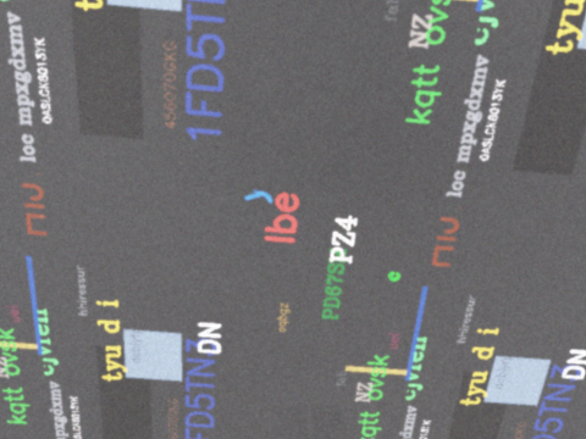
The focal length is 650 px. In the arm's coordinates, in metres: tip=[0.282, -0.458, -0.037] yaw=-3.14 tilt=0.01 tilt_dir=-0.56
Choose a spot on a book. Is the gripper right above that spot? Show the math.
Book: pixel (315, 182)
Spot straight below the gripper: (312, 248)
Gap right in the picture ≈ 0.001 m
Gap up in the picture ≈ 0.016 m
Picture right, in the arm's axes = (cos(yaw), sin(yaw)) = (cos(-3.14), sin(-3.14)) = (-1.000, -0.002)
Picture up, in the arm's axes = (-sin(yaw), cos(yaw)) = (0.002, -1.000)
Move = gap right * picture right + gap up * picture up = 0.001 * (-1.000, -0.002) + 0.016 * (0.002, -1.000) = (-0.001, -0.016) m
Goal = tip + move = (0.282, -0.458) + (-0.001, -0.016) = (0.281, -0.474) m
Distance to move = sqrt((-0.001)^2 + (-0.016)^2) = 0.016 m
Lined up (within 0.02 m)? 0.016 < 0.02, so yes
